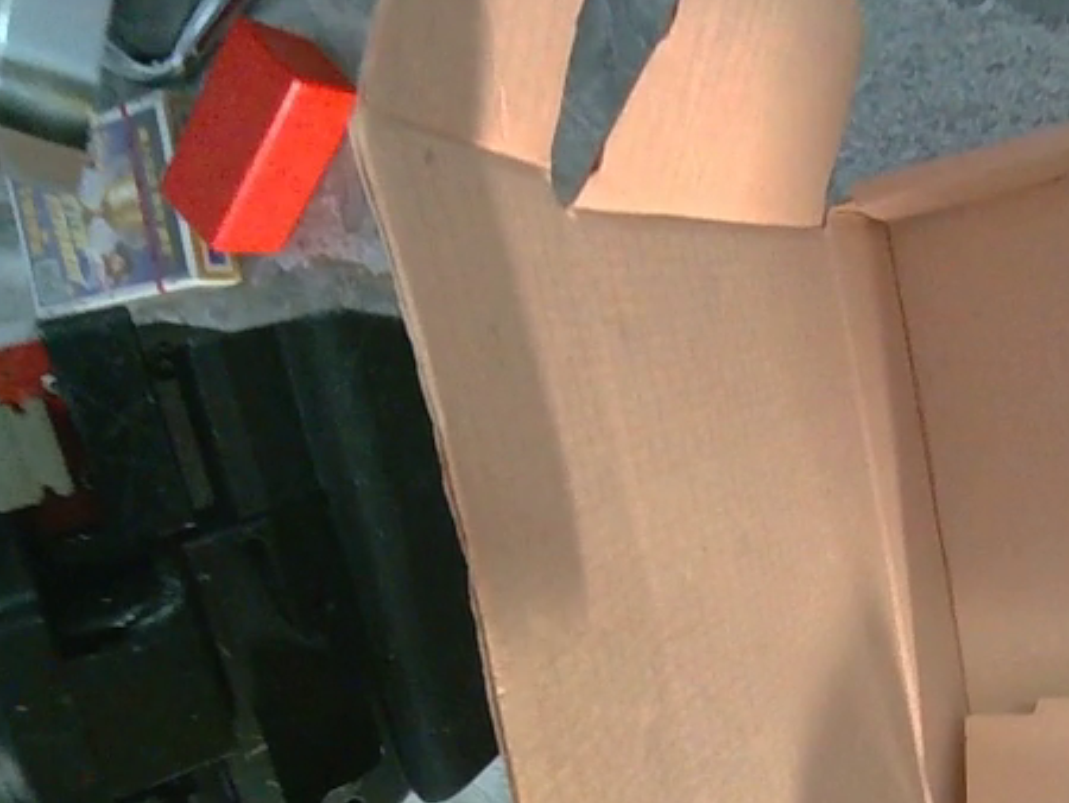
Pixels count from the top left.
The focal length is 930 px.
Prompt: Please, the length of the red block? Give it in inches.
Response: 2.6 in

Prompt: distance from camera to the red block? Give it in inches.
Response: 10.3 in

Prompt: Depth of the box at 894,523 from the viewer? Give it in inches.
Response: 8.6 in

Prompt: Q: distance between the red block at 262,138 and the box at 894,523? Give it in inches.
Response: 8.0 in

